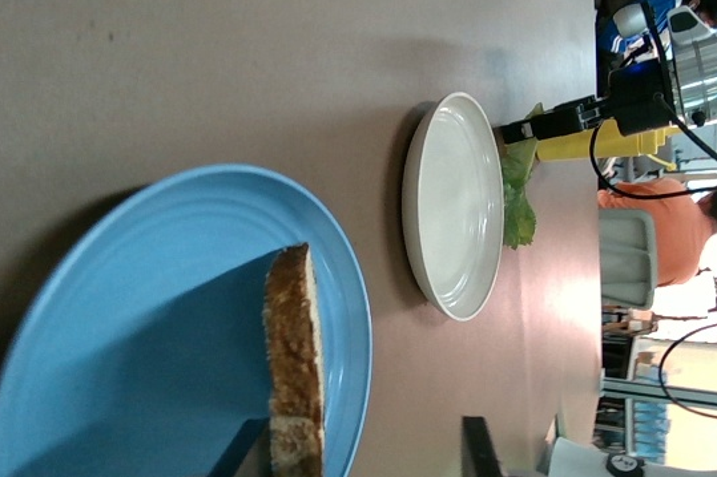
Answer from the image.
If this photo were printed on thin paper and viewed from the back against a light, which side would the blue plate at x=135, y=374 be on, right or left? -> right
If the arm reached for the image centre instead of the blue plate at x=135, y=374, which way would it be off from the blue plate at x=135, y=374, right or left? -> right
